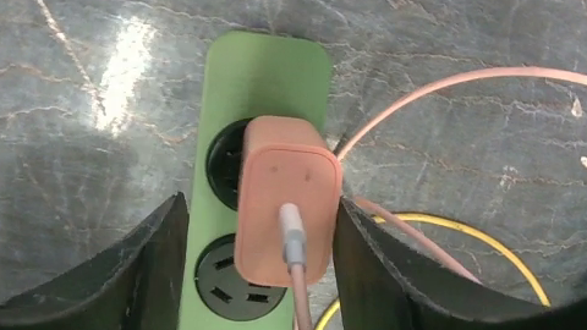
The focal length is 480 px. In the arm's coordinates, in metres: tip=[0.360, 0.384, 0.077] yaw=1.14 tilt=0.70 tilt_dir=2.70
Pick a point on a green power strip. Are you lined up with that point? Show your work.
Green power strip: at (258, 73)
Spot straight below the gripper: (259, 208)
Error right in the picture ≈ 0.000 m
Error up in the picture ≈ 0.041 m
Picture right, in the arm's axes = (cos(yaw), sin(yaw)) = (cos(1.14), sin(1.14)) = (0.418, 0.909)
Picture up, in the arm's axes = (-sin(yaw), cos(yaw)) = (-0.909, 0.418)
Move = error right * picture right + error up * picture up = 0.000 * (0.418, 0.909) + 0.041 * (-0.909, 0.418) = (-0.037, 0.017) m
New position = tip + move = (0.360, 0.384) + (-0.037, 0.017) = (0.323, 0.401) m
Distance to move = sqrt((-0.037)^2 + 0.017^2) = 0.041 m
Lined up (within 0.02 m)? 0.041 >= 0.02, so no
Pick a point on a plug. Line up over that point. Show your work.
Plug: at (290, 168)
Spot straight below the gripper: (259, 208)
Error right in the picture ≈ 0.009 m
Error up in the picture ≈ 0.017 m
Picture right, in the arm's axes = (cos(yaw), sin(yaw)) = (cos(1.14), sin(1.14)) = (0.418, 0.909)
Picture up, in the arm's axes = (-sin(yaw), cos(yaw)) = (-0.909, 0.418)
Move = error right * picture right + error up * picture up = 0.009 * (0.418, 0.909) + 0.017 * (-0.909, 0.418) = (-0.012, 0.015) m
New position = tip + move = (0.360, 0.384) + (-0.012, 0.015) = (0.348, 0.399) m
Distance to move = sqrt((-0.012)^2 + 0.015^2) = 0.019 m
Lined up before the move (within 0.02 m)? 0.019 < 0.02, so yes
